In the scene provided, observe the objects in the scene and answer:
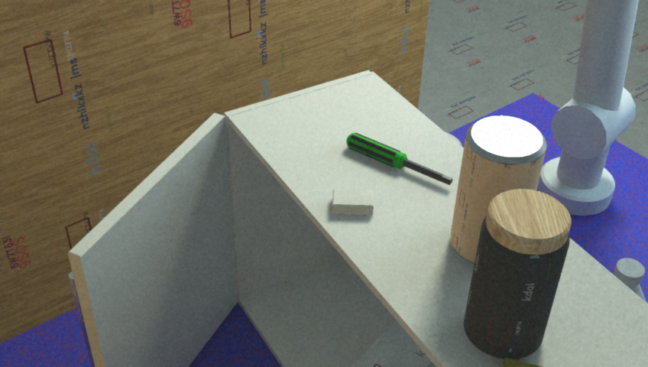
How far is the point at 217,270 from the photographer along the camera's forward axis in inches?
39.87

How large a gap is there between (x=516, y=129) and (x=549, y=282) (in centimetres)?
14.7

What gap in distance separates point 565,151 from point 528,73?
193.7 centimetres

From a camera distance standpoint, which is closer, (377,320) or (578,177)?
(377,320)

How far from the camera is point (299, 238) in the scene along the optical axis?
42.81 inches

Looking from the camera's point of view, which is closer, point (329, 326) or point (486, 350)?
point (486, 350)

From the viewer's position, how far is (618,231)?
1231mm

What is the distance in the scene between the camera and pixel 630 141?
275.0 centimetres

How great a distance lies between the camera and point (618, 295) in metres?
0.712

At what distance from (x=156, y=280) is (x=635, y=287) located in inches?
20.47

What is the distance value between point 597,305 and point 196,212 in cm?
43.7

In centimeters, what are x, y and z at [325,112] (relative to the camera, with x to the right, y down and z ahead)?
(0.1, -8.0, 92.3)

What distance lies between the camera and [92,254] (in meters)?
0.753

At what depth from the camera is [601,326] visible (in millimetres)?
684

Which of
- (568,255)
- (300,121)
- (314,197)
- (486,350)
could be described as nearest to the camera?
(486,350)

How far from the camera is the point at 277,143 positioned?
2.870 feet

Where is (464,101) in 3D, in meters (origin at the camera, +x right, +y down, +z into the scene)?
(0.494, -0.289, 2.918)
